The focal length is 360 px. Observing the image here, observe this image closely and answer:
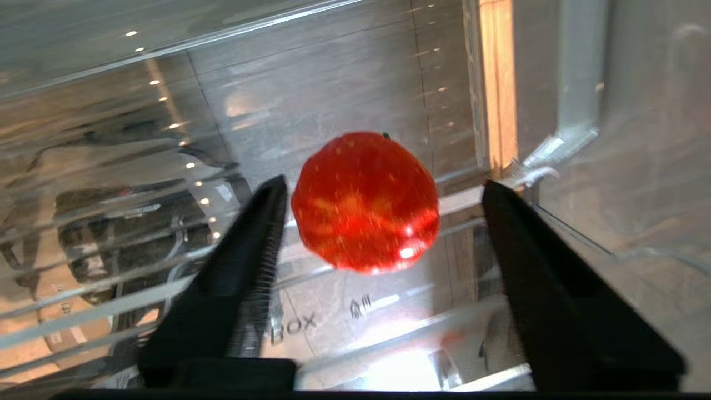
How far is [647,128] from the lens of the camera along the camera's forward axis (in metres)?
0.180

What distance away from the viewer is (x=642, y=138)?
0.603 feet

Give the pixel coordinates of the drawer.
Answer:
[334, 84]
